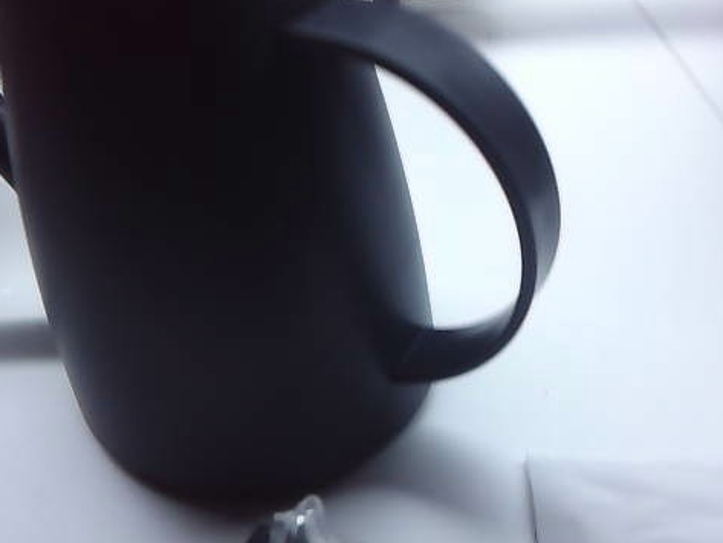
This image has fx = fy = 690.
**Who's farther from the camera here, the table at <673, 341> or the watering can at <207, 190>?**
the table

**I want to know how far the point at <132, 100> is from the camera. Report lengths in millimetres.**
roughly 165mm

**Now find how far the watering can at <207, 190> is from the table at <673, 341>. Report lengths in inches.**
roughly 7.8in

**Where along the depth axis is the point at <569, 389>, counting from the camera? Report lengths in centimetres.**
roughly 26.3cm

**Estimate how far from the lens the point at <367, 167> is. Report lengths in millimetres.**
roughly 196mm

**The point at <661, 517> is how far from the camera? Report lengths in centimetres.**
roughly 22.2cm

